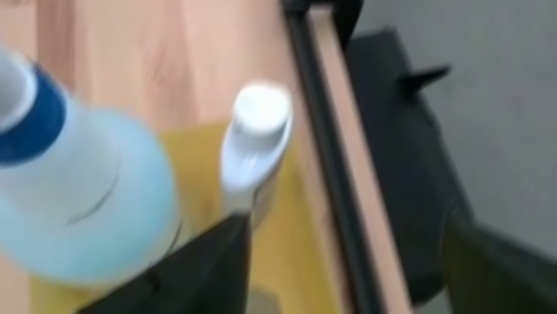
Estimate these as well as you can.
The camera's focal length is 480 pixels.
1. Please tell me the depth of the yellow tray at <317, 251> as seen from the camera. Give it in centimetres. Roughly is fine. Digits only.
39
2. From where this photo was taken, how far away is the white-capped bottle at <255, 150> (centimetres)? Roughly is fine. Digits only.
24
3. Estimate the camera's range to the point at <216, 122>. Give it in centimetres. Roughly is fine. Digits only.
41
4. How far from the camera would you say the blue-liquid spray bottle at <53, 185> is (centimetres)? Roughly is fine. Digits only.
17
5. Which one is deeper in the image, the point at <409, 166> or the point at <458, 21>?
point at <458, 21>
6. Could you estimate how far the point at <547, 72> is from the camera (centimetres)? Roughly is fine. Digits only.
147
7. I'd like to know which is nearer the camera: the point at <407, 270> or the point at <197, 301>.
point at <197, 301>
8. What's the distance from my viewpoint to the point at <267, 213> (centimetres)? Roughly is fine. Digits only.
38
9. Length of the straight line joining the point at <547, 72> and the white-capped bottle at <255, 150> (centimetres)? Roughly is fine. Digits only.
153
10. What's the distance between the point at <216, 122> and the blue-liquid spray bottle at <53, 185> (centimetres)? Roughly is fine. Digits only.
24
